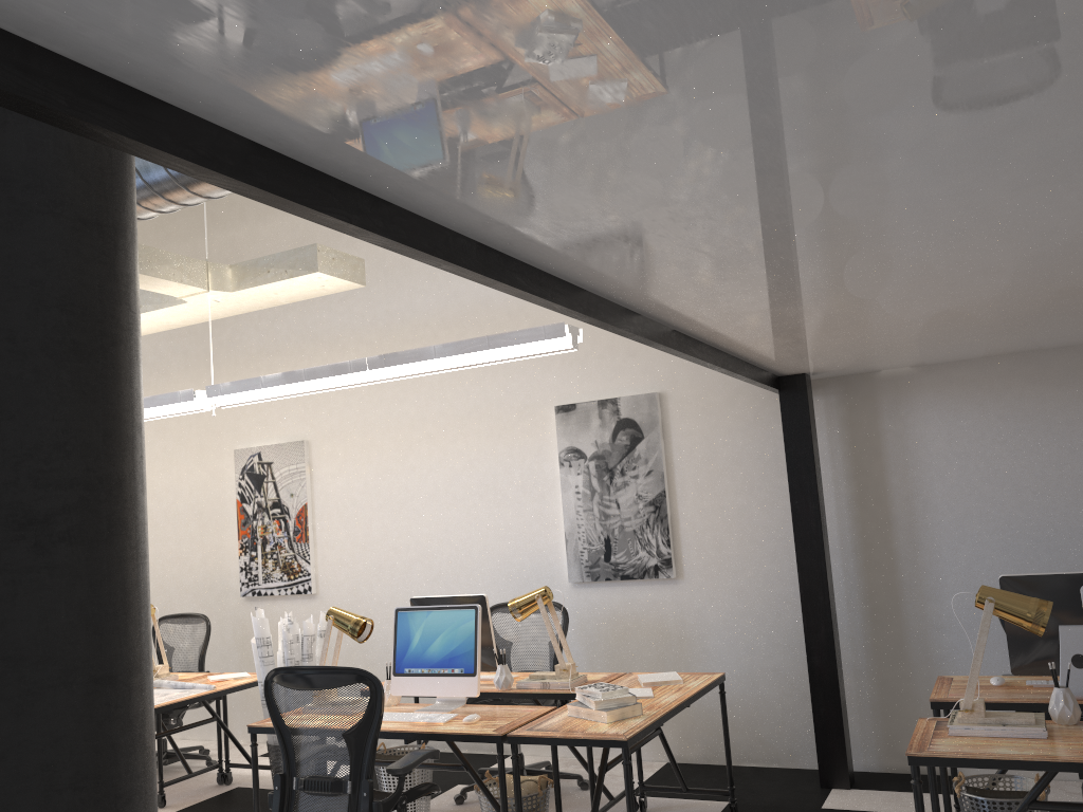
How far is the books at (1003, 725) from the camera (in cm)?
329.0
